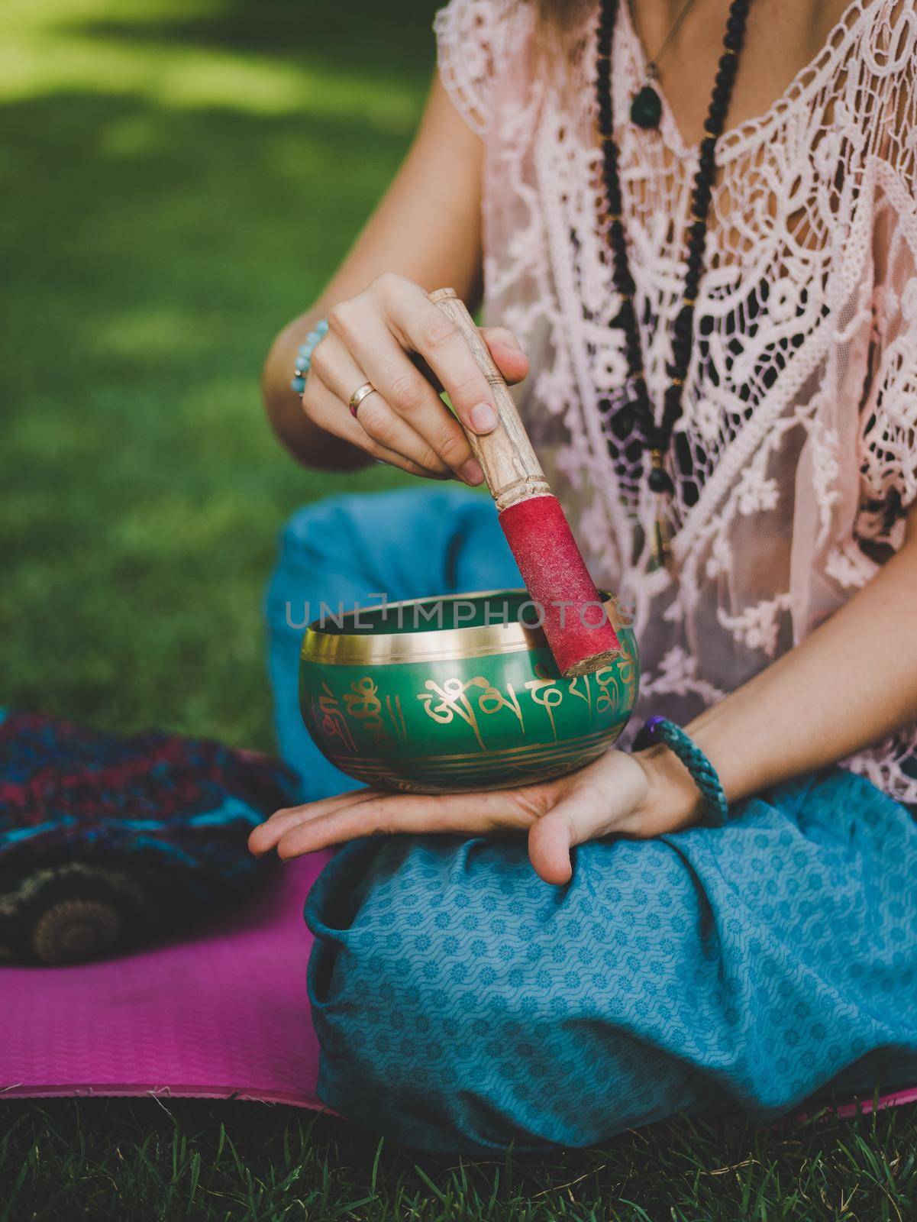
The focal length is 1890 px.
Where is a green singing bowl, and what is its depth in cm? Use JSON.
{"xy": [458, 696], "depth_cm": 77.1}
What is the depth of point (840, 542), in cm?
92.7
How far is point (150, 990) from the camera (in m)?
0.942
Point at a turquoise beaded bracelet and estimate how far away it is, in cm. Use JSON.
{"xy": [690, 763], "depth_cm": 82.8}
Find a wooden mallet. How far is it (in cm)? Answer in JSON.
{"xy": [536, 523], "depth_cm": 75.7}
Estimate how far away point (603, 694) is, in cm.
79.1
